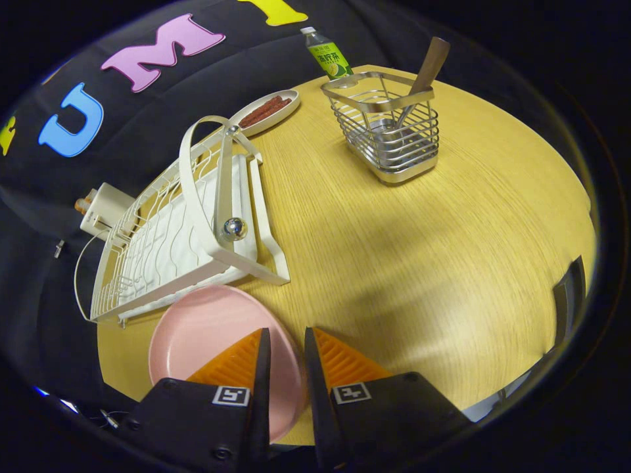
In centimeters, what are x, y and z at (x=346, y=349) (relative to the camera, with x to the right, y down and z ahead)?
(2.0, 7.5, 10.9)

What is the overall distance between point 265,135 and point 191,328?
394mm

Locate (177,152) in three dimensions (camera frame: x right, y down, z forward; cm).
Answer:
(-45.0, -33.8, 56.5)

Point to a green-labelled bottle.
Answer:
(328, 58)

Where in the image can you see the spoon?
[420,79]

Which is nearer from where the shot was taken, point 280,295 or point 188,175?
point 188,175

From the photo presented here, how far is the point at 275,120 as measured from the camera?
34.9 cm

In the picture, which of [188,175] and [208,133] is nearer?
[188,175]

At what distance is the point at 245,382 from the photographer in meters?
0.074

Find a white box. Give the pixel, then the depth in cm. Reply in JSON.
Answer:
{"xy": [104, 207], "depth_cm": 34.2}

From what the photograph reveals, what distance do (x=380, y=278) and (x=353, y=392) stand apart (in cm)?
10.5

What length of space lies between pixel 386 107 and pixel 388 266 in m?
0.129

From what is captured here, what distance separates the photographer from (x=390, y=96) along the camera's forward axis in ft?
0.981

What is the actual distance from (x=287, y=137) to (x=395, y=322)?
34.0cm

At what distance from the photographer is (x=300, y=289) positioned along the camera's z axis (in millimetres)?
179

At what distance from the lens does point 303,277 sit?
184mm

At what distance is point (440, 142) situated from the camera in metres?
0.195

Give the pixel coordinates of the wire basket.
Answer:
[386,131]

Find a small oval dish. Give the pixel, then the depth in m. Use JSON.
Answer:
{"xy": [268, 110], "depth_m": 0.413}

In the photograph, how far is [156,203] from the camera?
44.6 cm

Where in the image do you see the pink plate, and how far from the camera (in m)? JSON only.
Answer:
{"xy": [202, 328], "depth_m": 0.190}

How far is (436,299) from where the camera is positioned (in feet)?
0.428

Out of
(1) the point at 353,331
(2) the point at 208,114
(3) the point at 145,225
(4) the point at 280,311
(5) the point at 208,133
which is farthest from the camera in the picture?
(5) the point at 208,133
